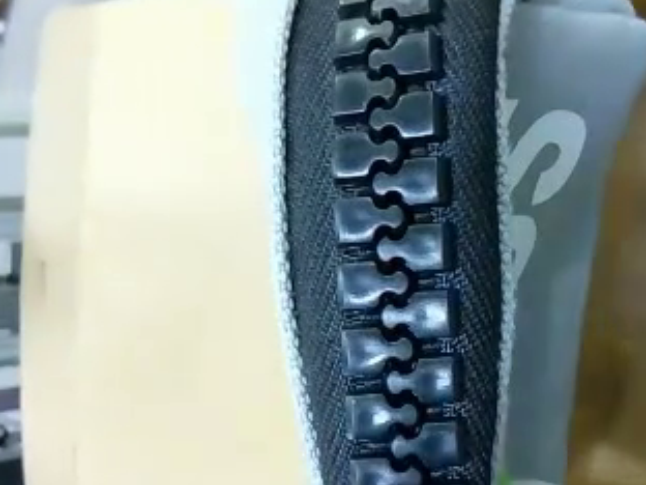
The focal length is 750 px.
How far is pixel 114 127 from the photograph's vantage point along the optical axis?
277 mm

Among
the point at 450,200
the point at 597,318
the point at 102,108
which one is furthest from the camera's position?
the point at 102,108

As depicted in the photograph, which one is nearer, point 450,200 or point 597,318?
point 450,200

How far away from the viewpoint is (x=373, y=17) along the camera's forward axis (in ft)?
0.277

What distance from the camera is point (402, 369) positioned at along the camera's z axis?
8.2 cm

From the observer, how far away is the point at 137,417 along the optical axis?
27.4cm

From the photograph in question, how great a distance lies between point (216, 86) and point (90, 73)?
0.077 m

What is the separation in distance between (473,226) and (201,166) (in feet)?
0.583

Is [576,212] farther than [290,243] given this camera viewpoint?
Yes

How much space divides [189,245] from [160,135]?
0.134ft

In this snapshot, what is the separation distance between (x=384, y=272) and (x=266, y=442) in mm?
166

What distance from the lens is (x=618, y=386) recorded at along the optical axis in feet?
0.819

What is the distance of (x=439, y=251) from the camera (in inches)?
3.20

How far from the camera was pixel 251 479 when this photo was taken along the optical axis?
24.0cm

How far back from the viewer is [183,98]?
0.830 ft

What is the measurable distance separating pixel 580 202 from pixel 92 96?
0.216m

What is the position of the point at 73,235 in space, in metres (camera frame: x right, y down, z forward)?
(-0.102, -0.003, 0.298)

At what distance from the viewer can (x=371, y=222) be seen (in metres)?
0.083

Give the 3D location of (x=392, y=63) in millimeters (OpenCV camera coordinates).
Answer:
(8, -20, 82)

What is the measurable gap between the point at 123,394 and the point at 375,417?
8.53 inches

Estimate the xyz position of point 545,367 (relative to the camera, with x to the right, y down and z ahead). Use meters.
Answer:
(0.040, 0.023, 0.130)

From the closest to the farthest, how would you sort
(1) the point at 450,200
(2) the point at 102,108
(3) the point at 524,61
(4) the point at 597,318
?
1. (1) the point at 450,200
2. (3) the point at 524,61
3. (4) the point at 597,318
4. (2) the point at 102,108
